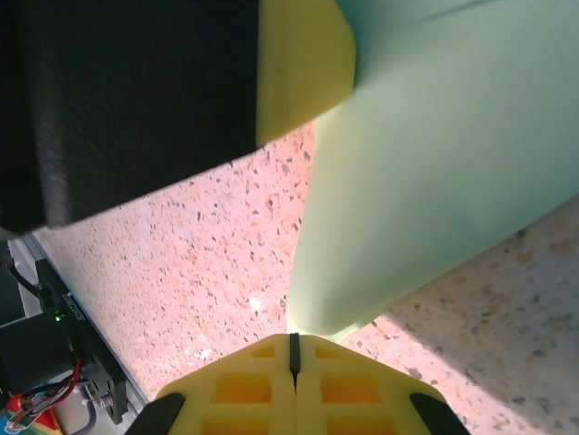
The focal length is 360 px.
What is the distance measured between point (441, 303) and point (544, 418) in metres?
0.032

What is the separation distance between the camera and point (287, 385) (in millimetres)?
65

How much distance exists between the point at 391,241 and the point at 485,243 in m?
0.023

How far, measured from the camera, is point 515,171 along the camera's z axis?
0.071 m

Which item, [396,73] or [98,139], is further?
[396,73]

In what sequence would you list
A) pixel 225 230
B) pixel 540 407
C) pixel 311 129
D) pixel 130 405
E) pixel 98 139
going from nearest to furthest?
1. pixel 98 139
2. pixel 540 407
3. pixel 311 129
4. pixel 225 230
5. pixel 130 405

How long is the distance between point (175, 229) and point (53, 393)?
291 mm

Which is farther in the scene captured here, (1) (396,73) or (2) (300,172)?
(2) (300,172)

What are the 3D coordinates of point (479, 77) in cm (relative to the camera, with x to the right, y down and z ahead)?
(3.8, -2.8, 7.2)

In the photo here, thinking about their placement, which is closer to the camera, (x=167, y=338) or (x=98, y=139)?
(x=98, y=139)

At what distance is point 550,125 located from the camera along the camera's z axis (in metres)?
0.066

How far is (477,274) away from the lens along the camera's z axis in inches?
3.21

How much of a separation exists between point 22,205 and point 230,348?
129 millimetres

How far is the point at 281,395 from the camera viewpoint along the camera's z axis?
0.061 metres

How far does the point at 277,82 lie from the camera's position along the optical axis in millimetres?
62

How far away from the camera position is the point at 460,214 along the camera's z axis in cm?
8.0

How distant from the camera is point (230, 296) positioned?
0.512ft

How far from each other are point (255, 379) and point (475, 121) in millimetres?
68

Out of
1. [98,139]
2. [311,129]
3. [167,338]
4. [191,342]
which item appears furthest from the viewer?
[167,338]

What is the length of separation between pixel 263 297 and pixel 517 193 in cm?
9.5

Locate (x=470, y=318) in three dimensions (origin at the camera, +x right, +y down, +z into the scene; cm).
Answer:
(4.3, 2.4, 8.5)

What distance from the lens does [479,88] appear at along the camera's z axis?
72mm

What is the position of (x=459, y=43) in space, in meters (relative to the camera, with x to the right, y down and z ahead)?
(0.035, -0.035, 0.073)
